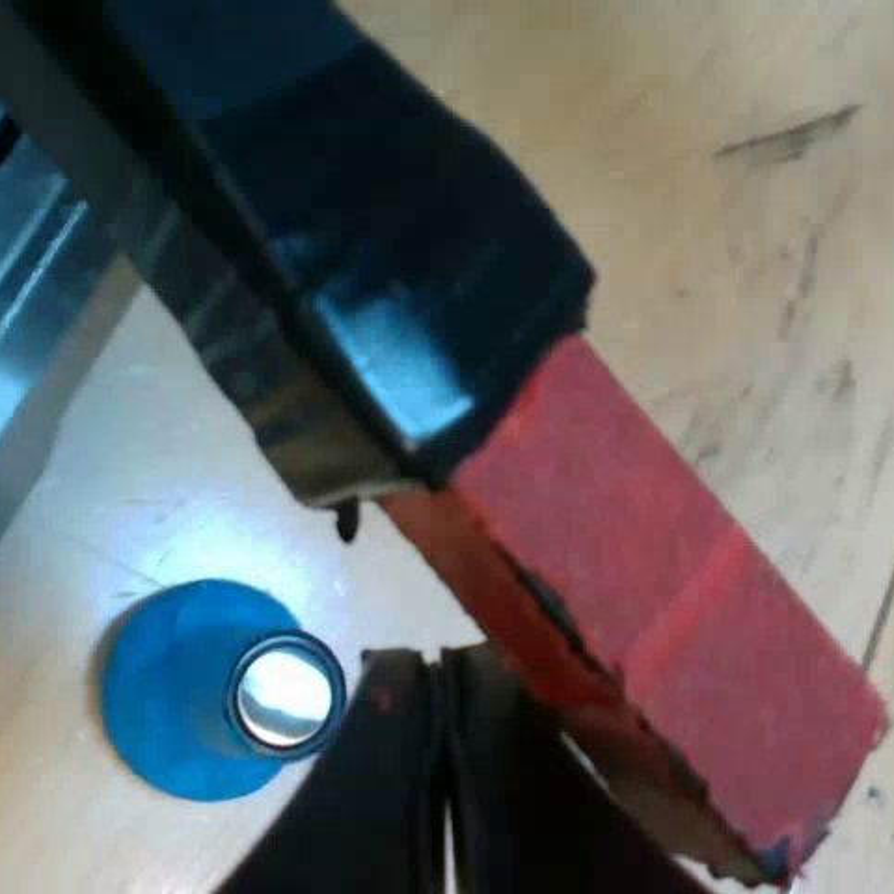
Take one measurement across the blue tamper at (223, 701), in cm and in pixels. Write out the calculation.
True size ~ 5.1 cm
Edges: (155, 593), (272, 779)
Apparent size = sqrt((272 - 155)**2 + (779 - 593)**2) = 220 px
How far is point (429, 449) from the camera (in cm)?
8.1
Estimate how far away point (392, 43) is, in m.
0.32
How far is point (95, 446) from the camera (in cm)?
27.0
